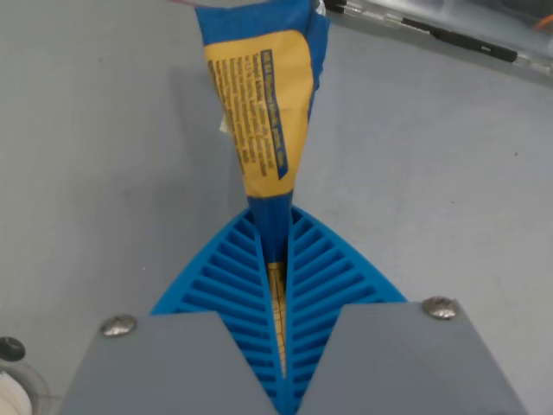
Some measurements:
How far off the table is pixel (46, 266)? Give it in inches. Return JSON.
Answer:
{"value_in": 0.0}
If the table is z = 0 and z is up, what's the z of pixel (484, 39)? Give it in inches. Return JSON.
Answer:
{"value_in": 0.6}
